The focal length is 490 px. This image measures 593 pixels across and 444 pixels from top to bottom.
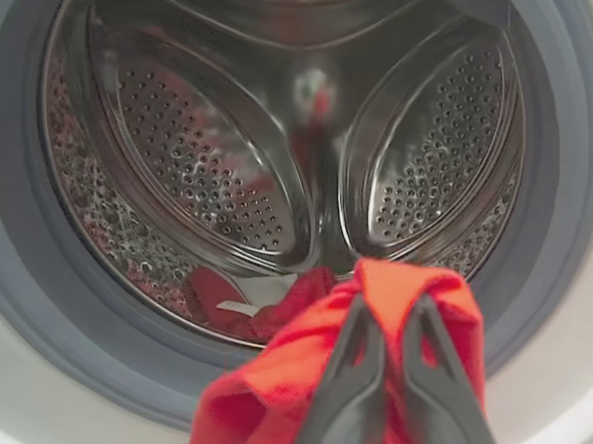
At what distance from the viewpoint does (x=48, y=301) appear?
26.4 cm

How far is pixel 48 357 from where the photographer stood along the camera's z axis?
274 mm

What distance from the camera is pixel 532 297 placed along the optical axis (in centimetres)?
24.2

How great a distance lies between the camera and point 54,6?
241 mm

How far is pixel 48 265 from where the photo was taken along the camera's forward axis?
0.27 metres

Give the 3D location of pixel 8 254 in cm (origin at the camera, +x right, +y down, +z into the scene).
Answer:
(-13.2, 1.5, 25.2)

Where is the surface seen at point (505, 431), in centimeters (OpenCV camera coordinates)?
(13.2, 13.4, 28.9)

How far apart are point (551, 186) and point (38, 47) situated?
0.26m

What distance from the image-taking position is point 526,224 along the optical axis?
248 mm

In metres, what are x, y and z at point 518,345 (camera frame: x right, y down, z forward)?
(0.124, 0.070, 0.256)

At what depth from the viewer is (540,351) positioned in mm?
262

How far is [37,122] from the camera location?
0.27 meters

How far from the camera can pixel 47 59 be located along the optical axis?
266 mm
